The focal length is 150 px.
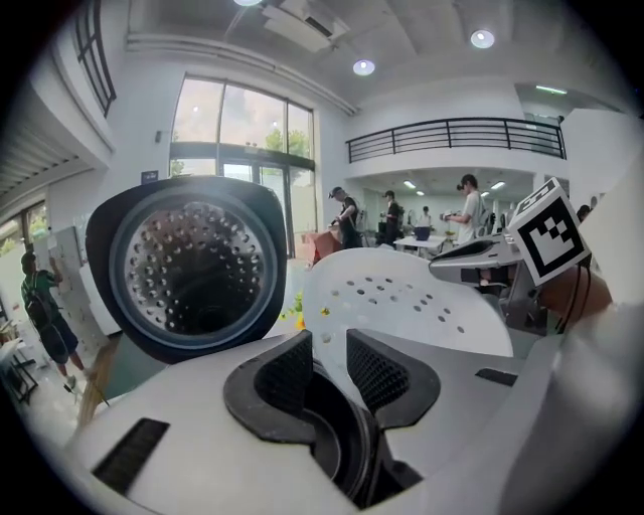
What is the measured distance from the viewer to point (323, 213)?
4.20 m

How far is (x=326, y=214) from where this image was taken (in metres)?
4.30

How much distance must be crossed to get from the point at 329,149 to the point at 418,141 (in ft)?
7.99

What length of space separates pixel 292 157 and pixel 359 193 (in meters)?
2.83

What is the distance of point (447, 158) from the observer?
104.91 inches

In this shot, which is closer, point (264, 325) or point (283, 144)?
point (264, 325)

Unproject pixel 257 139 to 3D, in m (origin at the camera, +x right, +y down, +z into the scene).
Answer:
(-1.541, -2.585, 2.703)

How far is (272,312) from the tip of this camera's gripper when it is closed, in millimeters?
170

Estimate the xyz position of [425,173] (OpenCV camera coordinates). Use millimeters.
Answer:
(2673, -2263, 3442)

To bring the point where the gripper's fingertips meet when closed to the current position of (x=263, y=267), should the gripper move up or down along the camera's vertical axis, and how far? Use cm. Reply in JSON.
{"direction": "up", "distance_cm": 3.7}

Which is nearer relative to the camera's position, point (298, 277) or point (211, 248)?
point (211, 248)

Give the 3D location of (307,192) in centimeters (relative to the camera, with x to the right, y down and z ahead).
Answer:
(-54.5, -177.5, 404.1)

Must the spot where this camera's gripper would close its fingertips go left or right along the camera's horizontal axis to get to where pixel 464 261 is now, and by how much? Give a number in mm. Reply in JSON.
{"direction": "right", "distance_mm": 154}

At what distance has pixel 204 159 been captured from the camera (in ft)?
6.82

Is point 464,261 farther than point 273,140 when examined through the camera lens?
No

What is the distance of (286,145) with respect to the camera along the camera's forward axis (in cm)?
323.6

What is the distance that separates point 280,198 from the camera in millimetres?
3457

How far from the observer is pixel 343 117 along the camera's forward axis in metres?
3.99

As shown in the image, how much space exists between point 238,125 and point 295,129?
1.55 metres

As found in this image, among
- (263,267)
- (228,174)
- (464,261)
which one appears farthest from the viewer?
(228,174)

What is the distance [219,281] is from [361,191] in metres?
5.94

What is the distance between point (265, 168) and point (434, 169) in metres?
4.06

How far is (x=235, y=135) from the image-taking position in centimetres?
235.5

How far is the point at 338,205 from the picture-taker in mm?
4585

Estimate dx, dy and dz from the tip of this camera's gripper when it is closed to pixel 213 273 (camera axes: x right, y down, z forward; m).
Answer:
(-0.157, -0.031, 0.063)

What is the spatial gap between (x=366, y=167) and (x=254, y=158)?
311.0 cm

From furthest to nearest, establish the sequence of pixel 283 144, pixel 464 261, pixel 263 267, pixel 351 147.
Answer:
pixel 351 147, pixel 283 144, pixel 263 267, pixel 464 261
